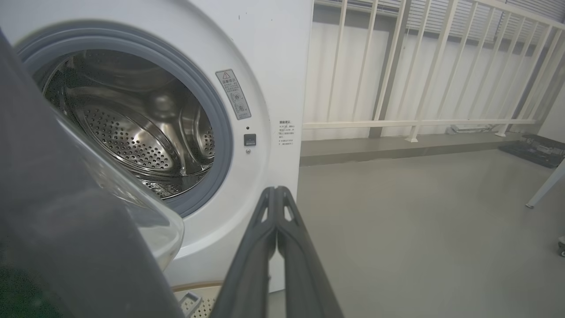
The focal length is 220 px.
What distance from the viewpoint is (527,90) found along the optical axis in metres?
1.654

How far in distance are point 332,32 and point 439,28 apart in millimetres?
687

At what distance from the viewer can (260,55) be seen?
1.056 feet

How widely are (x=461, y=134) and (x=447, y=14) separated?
3.233 ft

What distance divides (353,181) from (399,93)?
29.61 inches

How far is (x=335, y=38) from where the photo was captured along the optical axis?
121.1cm

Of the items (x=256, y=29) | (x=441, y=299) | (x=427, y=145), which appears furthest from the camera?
(x=427, y=145)

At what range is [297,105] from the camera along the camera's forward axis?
0.372 meters

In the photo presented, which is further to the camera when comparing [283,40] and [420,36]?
[420,36]

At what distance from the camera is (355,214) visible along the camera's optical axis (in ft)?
3.032

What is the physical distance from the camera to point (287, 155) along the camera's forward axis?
406 millimetres

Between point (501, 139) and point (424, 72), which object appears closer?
point (424, 72)

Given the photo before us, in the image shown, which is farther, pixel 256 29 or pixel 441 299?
pixel 441 299

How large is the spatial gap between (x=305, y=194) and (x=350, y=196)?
214 millimetres

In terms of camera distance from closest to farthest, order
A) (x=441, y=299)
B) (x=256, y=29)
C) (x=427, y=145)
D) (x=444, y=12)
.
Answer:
(x=256, y=29)
(x=441, y=299)
(x=444, y=12)
(x=427, y=145)

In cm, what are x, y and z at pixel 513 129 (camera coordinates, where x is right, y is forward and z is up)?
(199.7, 180.7, 22.2)

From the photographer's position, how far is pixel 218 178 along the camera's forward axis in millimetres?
399

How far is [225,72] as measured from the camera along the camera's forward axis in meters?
0.329

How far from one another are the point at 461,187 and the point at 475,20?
1.013 meters

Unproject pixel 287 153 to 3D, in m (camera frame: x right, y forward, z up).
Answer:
(0.009, 0.405, 0.003)

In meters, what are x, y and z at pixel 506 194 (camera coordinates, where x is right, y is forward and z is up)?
(1.175, 1.105, -0.204)

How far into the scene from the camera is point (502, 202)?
103.1 centimetres

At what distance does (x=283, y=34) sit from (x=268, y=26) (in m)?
0.024
